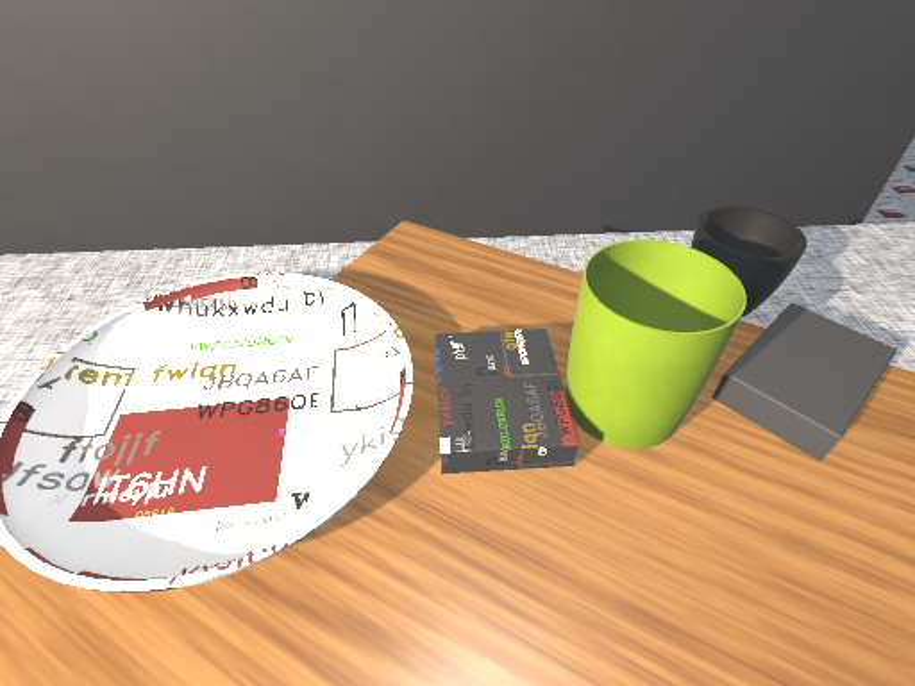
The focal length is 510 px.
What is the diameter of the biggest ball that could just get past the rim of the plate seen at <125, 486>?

19.7 cm

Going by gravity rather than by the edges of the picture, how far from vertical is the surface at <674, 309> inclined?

2°

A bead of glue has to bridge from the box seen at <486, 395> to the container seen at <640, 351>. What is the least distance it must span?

0.3 cm

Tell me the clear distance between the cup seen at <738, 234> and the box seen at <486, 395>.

11.1 cm

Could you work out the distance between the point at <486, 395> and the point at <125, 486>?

18.0 cm

